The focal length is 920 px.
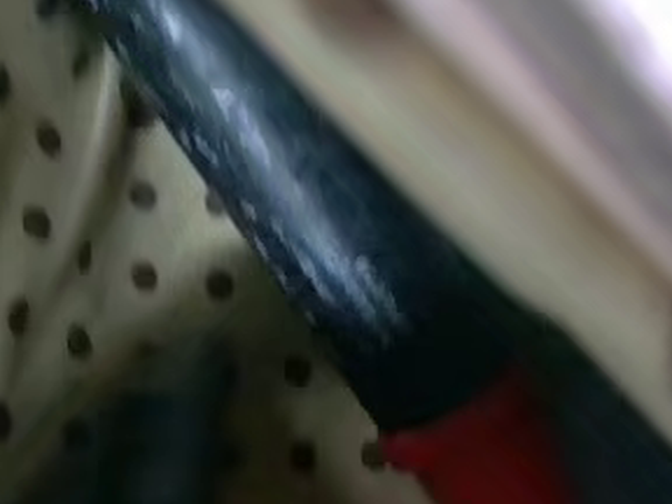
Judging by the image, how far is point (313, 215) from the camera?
8.6 cm

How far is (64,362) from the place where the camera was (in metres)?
0.091

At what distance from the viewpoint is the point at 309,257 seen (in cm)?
8.8

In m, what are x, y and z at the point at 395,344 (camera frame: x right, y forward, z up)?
(0.006, 0.087, -0.009)

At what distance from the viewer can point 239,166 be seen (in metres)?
0.087

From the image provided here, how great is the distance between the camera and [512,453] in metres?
0.088

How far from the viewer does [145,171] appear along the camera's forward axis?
0.098 m

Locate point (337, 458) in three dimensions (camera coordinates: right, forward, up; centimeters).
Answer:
(0.0, 10.2, -2.3)

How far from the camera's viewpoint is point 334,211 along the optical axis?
0.085 m

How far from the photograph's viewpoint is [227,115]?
0.084 m

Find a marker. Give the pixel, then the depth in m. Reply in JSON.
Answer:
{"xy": [278, 183], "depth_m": 0.086}
